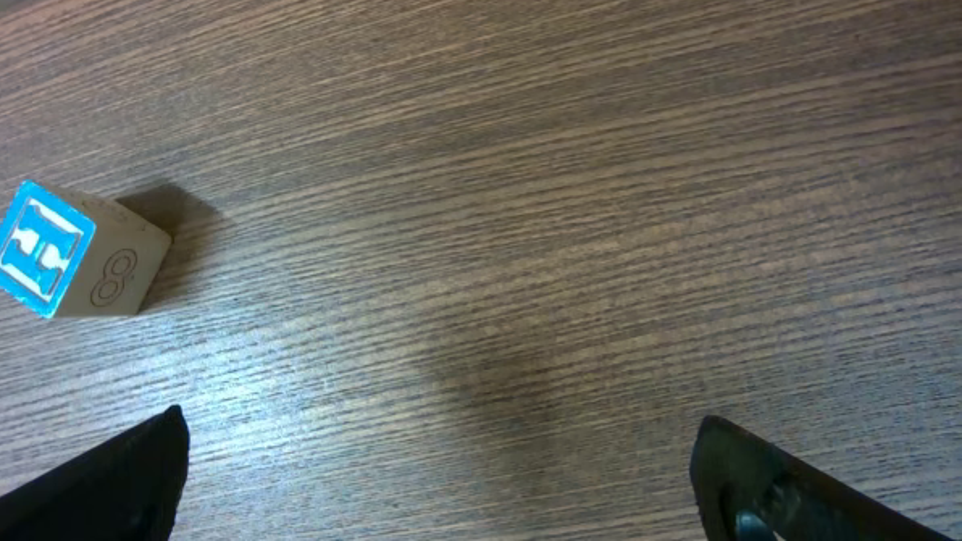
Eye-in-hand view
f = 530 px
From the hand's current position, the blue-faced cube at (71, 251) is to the left.
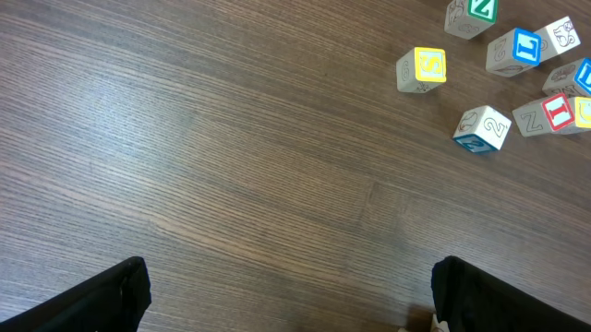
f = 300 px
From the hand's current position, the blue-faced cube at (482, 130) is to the right.
